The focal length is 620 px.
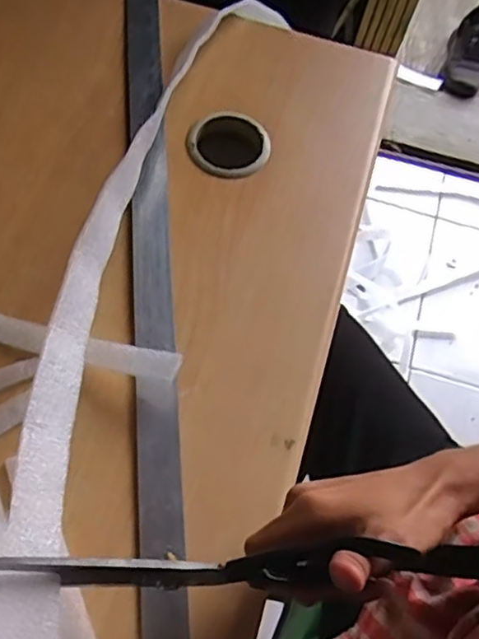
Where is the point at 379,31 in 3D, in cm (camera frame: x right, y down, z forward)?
(25.6, -53.1, 130.4)

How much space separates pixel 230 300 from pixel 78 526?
0.198 m

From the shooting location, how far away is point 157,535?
37.5 centimetres

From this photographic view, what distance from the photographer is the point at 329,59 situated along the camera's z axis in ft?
1.967

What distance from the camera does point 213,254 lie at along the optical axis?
1.615ft

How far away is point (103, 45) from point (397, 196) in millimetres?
1068

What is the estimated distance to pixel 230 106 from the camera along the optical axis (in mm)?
567

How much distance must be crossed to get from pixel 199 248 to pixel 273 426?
0.153 metres

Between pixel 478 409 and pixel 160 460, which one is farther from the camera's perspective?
pixel 478 409

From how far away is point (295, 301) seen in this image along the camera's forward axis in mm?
480

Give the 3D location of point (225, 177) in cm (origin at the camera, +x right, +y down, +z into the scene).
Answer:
(-1.3, -11.1, 52.9)

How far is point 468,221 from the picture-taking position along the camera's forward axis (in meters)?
1.521

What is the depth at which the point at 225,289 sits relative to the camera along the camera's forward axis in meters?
0.478

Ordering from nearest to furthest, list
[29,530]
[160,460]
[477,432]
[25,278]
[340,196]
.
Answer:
1. [29,530]
2. [160,460]
3. [25,278]
4. [340,196]
5. [477,432]

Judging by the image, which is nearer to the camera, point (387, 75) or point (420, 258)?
point (387, 75)

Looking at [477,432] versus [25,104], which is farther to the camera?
[477,432]

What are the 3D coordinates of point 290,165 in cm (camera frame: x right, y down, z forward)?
(3.9, -12.2, 54.2)

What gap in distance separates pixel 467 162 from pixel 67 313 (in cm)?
144.3

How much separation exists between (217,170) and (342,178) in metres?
0.101

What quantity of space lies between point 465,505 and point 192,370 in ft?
0.643

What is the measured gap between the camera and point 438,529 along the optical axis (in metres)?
0.326

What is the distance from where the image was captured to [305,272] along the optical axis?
19.49 inches

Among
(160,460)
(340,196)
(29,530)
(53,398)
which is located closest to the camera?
(29,530)
